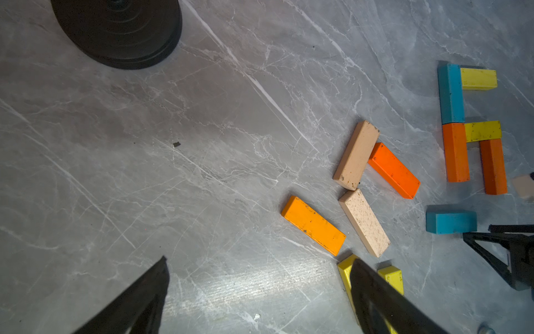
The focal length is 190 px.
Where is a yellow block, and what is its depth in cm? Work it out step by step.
Location: (479, 79)
Edges: (478, 89), (479, 69)
Size in pixels = sqrt((479 - 478)^2 + (89 - 69)^2) = 20 px
Actual size: about 3.3 cm
Distance from the camera = focal length * actual size / size in pixels = 190 * 3.3 / 20 = 31.4 cm
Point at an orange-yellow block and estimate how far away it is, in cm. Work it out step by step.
Location: (297, 211)
Edges: (286, 204), (341, 245)
Size in pixels = sqrt((341 - 286)^2 + (245 - 204)^2) = 69 px
Actual size: about 8.9 cm
Distance from the camera = focal length * actual size / size in pixels = 190 * 8.9 / 69 = 24.5 cm
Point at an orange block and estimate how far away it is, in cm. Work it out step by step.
Location: (384, 161)
Edges: (372, 150), (415, 193)
Size in pixels = sqrt((415 - 372)^2 + (193 - 150)^2) = 61 px
Actual size: about 9.0 cm
Distance from the camera = focal length * actual size / size in pixels = 190 * 9.0 / 61 = 28.0 cm
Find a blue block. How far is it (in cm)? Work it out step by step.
Location: (449, 74)
Edges: (448, 64), (453, 122)
Size in pixels = sqrt((453 - 448)^2 + (122 - 64)^2) = 58 px
Actual size: about 9.0 cm
Distance from the camera = focal length * actual size / size in pixels = 190 * 9.0 / 58 = 29.5 cm
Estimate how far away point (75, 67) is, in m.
0.19
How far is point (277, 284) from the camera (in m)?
0.23
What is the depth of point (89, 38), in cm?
17.9
